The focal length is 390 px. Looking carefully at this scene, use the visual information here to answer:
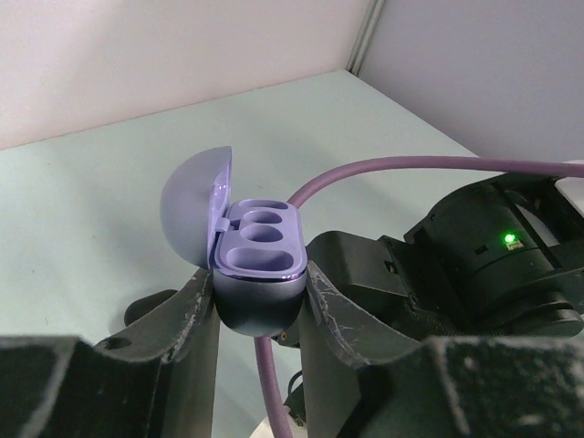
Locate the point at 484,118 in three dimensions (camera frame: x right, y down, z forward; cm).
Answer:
(40.4, -21.2, 84.7)

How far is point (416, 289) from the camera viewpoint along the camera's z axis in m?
0.219

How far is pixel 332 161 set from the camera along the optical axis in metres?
0.697

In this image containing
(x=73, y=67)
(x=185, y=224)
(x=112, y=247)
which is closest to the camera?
(x=185, y=224)

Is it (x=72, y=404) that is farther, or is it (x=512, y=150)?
(x=512, y=150)

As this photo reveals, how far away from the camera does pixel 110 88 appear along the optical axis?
0.595 metres

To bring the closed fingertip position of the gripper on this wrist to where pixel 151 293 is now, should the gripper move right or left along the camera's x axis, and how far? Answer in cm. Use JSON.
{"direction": "left", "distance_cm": 14.8}

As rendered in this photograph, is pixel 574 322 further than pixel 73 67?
No

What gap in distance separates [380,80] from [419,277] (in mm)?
859

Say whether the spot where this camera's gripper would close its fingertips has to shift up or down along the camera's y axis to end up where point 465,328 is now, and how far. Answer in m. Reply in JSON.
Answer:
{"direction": "down", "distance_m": 0.038}

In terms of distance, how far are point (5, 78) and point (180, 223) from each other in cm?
54.5

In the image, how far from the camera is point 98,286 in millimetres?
423

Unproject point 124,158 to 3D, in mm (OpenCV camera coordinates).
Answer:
(-252, -91, 574)

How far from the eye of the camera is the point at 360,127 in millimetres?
801

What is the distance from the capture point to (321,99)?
0.846m

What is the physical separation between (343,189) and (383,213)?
0.247ft

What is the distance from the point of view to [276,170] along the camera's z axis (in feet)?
2.099

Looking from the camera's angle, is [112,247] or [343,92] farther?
[343,92]

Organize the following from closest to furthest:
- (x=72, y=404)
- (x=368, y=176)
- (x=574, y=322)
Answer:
(x=72, y=404) → (x=574, y=322) → (x=368, y=176)

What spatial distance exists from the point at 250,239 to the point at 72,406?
0.301ft

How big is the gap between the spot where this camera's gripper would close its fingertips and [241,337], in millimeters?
71

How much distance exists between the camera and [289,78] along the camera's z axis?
2.869 feet

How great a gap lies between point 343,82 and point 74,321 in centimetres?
76.9

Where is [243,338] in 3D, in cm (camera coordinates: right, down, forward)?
(-1.0, 2.4, 7.7)

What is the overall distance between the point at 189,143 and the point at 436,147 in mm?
498

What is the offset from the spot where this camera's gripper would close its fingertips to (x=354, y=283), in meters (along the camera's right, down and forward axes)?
(0.041, 0.012, 0.044)

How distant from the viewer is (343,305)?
0.097 m
